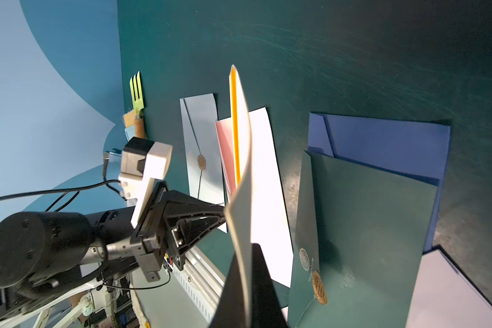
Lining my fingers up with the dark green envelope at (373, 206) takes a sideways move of 12 centimetres right.
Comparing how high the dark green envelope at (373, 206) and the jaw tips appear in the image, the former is higher.
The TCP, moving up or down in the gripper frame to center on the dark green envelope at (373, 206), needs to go 5 centimetres down.
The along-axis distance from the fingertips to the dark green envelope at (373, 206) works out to 8 centimetres.
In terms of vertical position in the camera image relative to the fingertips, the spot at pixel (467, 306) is further down.
